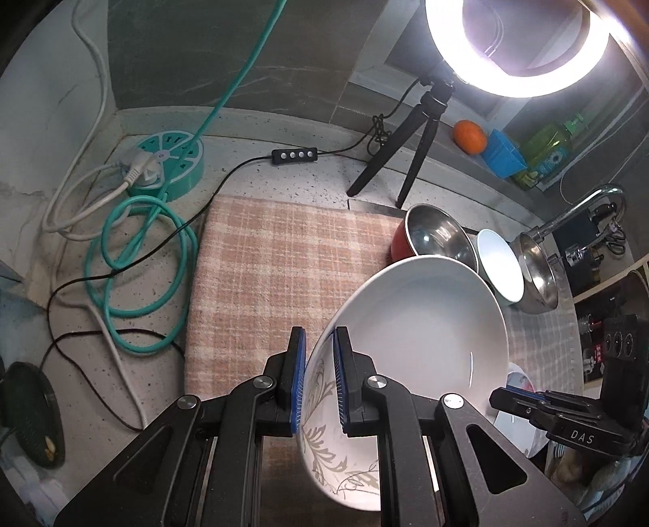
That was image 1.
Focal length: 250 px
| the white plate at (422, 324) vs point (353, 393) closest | Point (353, 393). |
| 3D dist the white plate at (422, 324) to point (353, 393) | 108 mm. |
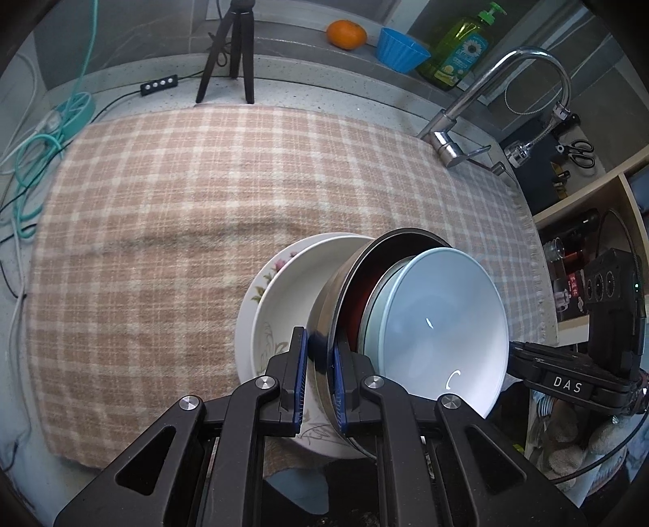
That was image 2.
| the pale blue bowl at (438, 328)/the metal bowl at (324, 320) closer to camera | The metal bowl. |
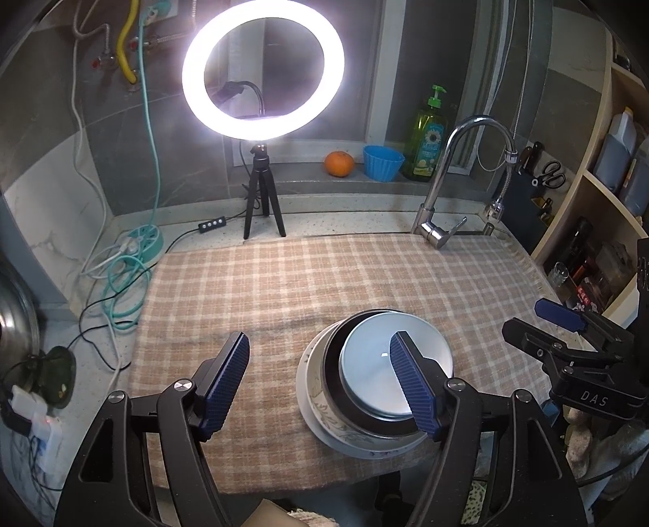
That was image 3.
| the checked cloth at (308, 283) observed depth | 421 mm. |
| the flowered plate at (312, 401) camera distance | 244 mm. |
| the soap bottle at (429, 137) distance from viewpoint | 529 mm. |
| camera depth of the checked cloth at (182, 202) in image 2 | 212 mm. |
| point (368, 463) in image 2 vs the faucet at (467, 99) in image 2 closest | Point (368, 463) in image 2. |
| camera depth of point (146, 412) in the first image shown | 163 mm. |
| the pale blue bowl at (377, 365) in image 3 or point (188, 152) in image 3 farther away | Point (188, 152) in image 3. |
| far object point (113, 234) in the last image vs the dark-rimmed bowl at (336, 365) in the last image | Point (113, 234) in the last image. |
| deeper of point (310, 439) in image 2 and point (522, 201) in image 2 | Point (522, 201) in image 2. |
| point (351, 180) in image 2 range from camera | 285 mm. |
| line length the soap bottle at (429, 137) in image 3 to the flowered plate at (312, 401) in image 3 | 628 mm. |
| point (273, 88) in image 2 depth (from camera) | 348 mm. |
